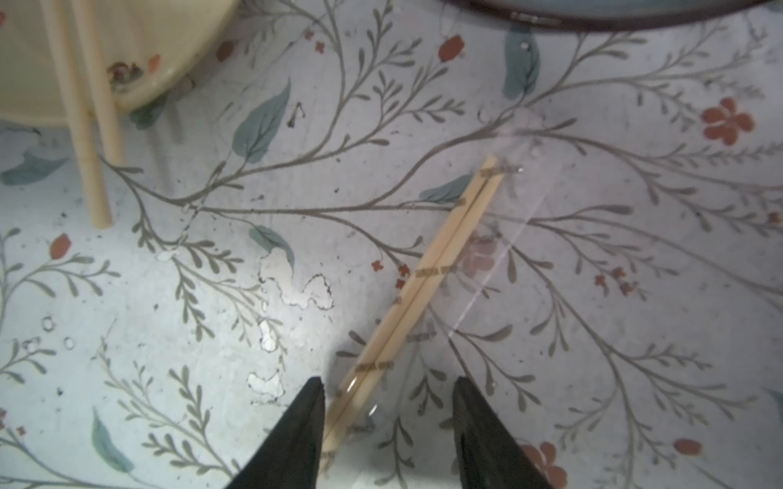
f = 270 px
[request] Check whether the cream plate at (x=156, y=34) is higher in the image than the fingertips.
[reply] yes
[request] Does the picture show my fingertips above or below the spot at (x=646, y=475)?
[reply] above
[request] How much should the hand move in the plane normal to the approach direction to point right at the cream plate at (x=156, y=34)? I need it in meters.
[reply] left by 0.087 m; up by 0.106 m
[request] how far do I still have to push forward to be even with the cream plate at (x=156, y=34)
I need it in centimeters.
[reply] about 5.9 cm
